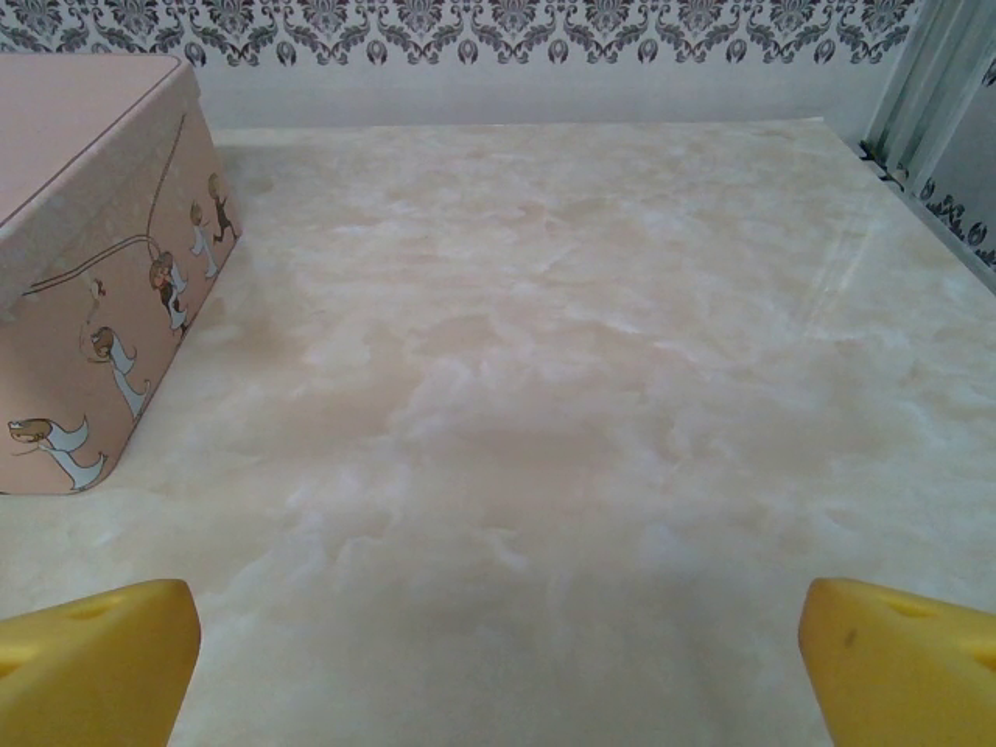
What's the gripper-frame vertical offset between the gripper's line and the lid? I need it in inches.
Up by 2.5 inches.

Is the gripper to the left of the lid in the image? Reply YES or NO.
NO.

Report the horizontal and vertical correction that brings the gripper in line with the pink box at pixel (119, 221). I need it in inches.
Left by 5.3 inches; up by 1.2 inches.

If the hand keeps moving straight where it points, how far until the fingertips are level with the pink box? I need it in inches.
Approx. 5.8 inches.

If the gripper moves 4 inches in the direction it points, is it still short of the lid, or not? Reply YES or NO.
YES.

